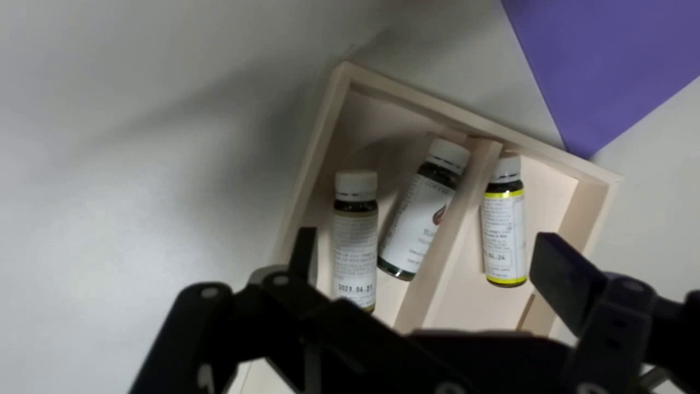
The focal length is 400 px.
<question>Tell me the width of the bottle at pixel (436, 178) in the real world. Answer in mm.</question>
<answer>23</answer>
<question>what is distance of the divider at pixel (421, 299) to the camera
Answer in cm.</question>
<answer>22.6</answer>
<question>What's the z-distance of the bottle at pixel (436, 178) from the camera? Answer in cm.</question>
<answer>21.0</answer>
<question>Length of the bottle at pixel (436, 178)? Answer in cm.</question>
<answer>7.6</answer>
